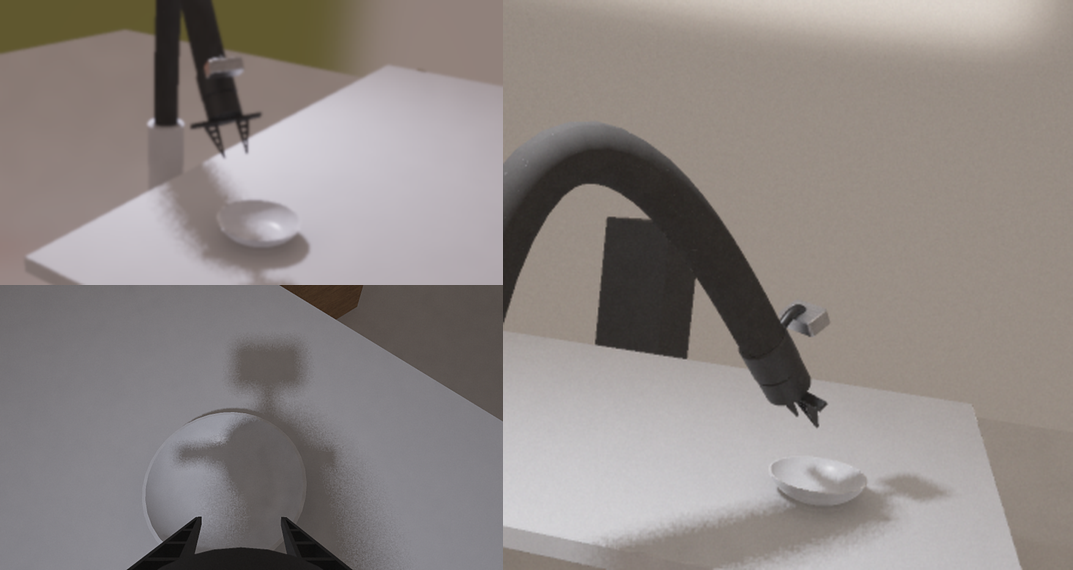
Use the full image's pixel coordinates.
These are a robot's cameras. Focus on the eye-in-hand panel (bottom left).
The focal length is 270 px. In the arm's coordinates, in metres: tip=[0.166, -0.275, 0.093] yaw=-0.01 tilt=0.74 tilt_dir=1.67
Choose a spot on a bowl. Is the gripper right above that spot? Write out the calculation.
Bowl: at (225, 483)
Going straight down, the gripper lands at: (253, 554)
Error right in the picture ≈ -0.029 m
Error up in the picture ≈ 0.070 m
Picture right, in the arm's axes = (cos(yaw), sin(yaw)) = (cos(-0.01), sin(-0.01)) = (1.000, -0.010)
Picture up, in the arm's axes = (-sin(yaw), cos(yaw)) = (0.010, 1.000)
Move = error right × picture right + error up × picture up = -0.029 × (1.000, -0.010) + 0.070 × (0.010, 1.000) = (-0.028, 0.070) m
Target = tip + move = (0.166, -0.275) + (-0.028, 0.070) = (0.138, -0.205) m
Length of the move = √((-0.028)² + 0.070²) = 0.075 m
Lined up (within 0.02 m)? 0.075 ≥ 0.02, so no
